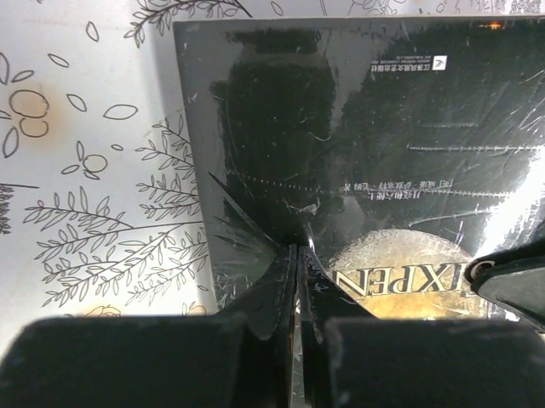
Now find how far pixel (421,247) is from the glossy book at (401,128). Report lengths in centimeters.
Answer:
5.4 centimeters
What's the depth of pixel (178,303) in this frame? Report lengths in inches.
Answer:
6.6 inches
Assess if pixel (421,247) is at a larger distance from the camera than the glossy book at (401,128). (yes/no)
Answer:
yes
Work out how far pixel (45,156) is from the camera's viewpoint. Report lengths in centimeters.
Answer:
11.6 centimeters
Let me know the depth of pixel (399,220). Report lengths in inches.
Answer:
5.6 inches
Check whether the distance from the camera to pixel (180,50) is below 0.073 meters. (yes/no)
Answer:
no
